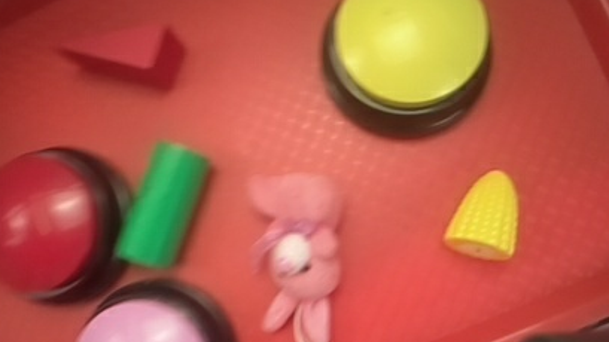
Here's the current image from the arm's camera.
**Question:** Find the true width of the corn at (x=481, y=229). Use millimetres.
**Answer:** 27 mm

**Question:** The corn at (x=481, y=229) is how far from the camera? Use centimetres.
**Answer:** 22.2 cm

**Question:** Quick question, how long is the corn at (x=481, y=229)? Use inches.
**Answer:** 1.7 in

